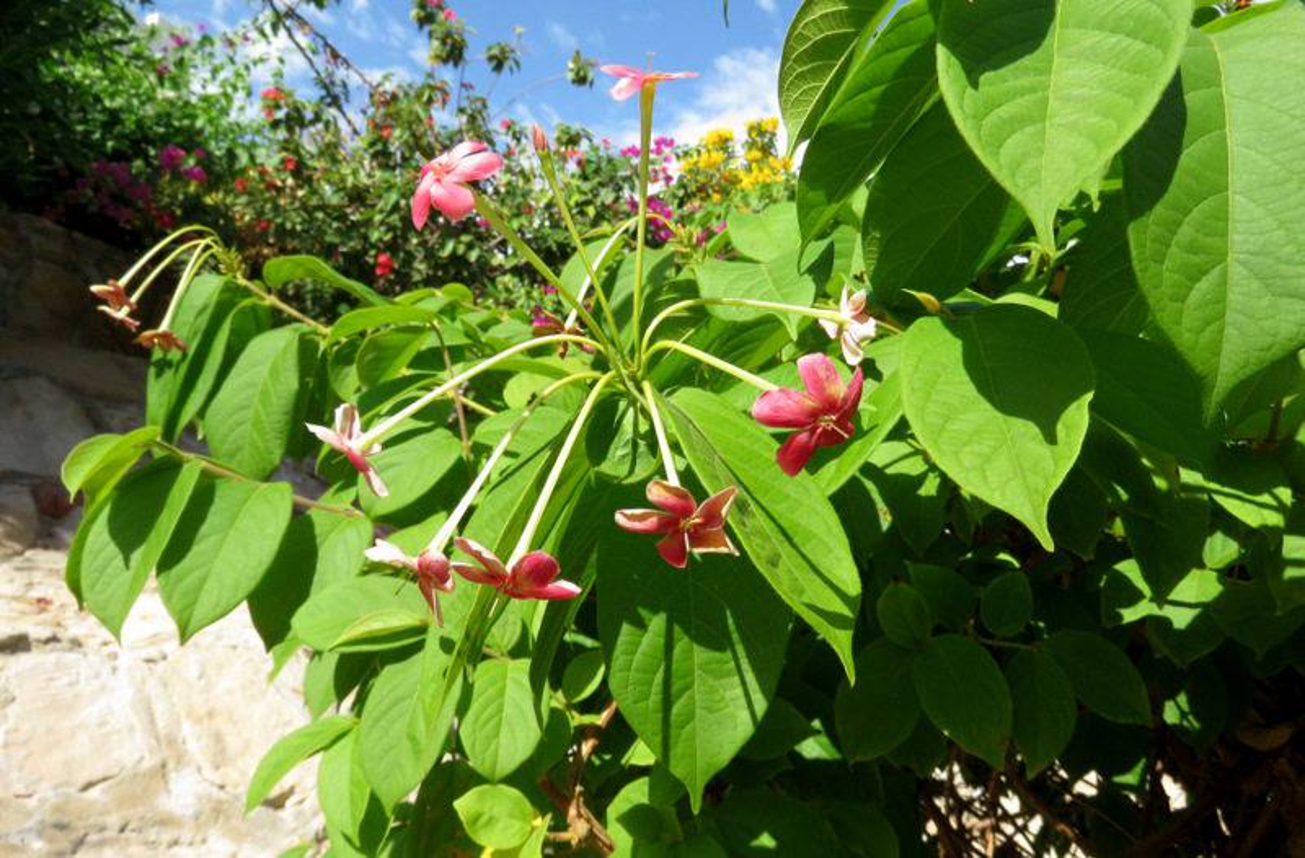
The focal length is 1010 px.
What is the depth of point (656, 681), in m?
0.254
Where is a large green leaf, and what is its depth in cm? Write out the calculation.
Location: (689, 650)
Edges: (640, 493), (721, 767)
Size in pixels = √((721 − 640)² + (767 − 493)²) = 286 px
Physical size ≈ 7.2 cm
Distance = focal length × physical size / size in pixels = 1010 × 7.2 / 286 = 25.4 cm
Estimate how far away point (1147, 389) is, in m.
0.239
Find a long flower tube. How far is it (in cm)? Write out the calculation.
Location: (457, 382)
Edges: (354, 441), (586, 336)
Size in pixels = √((586 − 354)² + (441 − 336)²) = 255 px
Physical size ≈ 7.0 cm
Distance = focal length × physical size / size in pixels = 1010 × 7.0 / 255 = 27.7 cm
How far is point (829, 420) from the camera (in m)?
0.245
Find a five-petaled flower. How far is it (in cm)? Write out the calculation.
Location: (519, 576)
Edges: (454, 563), (579, 591)
Size in pixels = √((579 − 454)² + (591 − 563)²) = 128 px
Physical size ≈ 3.0 cm
Distance = focal length × physical size / size in pixels = 1010 × 3.0 / 128 = 23.7 cm
